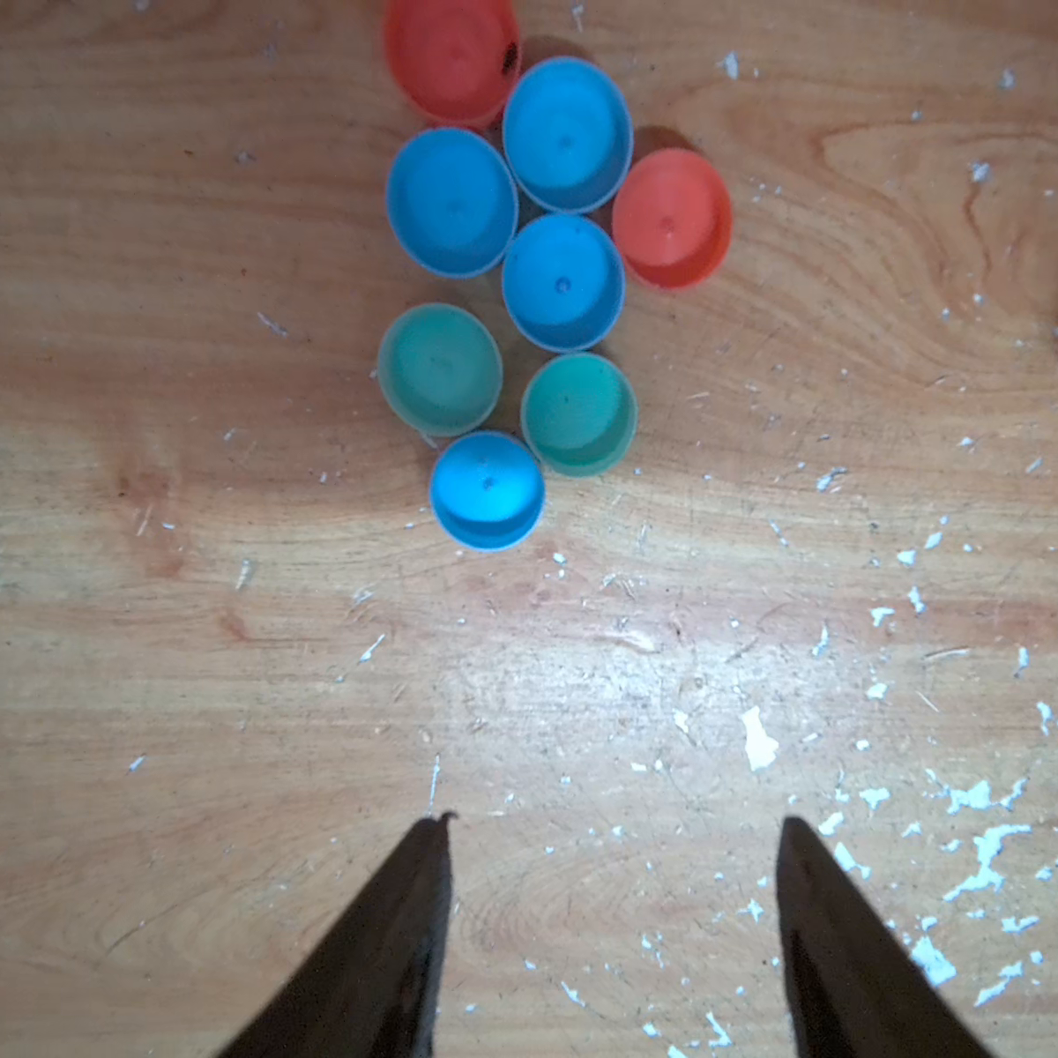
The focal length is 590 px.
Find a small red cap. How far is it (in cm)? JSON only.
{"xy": [670, 204], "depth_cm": 13.1}
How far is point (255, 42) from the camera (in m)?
0.117
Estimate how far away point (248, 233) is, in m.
0.126
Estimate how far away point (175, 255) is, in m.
0.125
